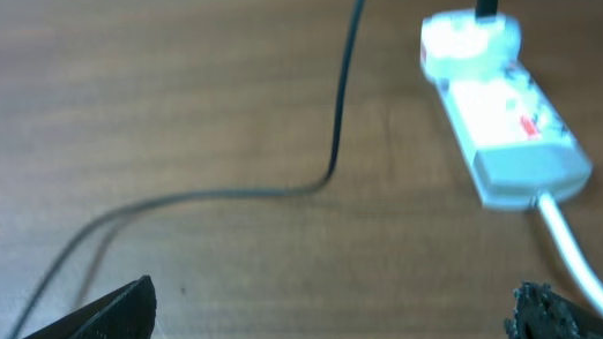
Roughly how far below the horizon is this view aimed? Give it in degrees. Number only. 45
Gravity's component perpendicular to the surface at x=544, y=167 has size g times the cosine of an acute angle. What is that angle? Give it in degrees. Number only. 5
